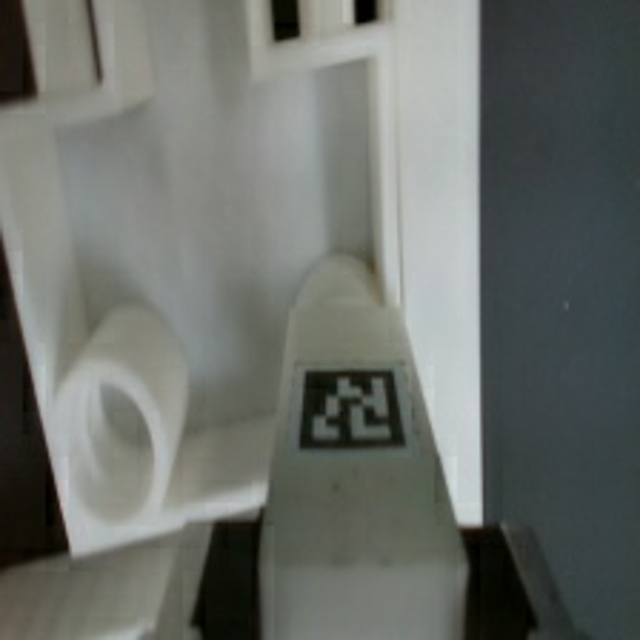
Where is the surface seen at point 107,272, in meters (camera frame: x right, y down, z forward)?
(-0.071, -0.008, 0.147)

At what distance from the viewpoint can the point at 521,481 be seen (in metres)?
0.171

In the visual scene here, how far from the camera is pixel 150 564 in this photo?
0.159m

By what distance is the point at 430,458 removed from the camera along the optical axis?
76 mm

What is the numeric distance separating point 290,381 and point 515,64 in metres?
0.099

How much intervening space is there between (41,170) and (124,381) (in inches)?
1.66

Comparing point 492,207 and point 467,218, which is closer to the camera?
point 467,218

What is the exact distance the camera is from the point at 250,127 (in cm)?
14.0

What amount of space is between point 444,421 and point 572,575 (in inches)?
3.55

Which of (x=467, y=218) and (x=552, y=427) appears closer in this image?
(x=467, y=218)

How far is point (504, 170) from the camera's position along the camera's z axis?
14.7 centimetres

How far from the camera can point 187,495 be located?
14.5 cm

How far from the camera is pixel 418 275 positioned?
122 millimetres

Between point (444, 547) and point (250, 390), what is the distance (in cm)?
10.1

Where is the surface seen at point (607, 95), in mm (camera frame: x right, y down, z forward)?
(90, -39, 144)

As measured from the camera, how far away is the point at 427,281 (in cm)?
12.2

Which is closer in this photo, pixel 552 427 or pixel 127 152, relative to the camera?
pixel 127 152

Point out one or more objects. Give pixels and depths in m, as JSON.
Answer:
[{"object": "round peg", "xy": [121, 430], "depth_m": 0.148}, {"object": "square marker tag", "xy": [350, 404], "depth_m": 0.084}]
